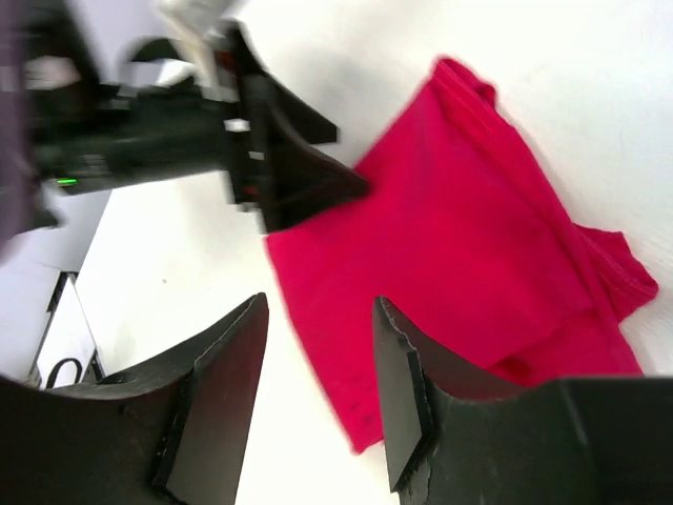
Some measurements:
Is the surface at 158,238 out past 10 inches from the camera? yep
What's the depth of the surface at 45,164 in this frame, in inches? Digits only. 9.6
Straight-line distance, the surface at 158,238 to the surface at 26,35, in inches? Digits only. 16.4
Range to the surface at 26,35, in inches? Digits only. 7.4
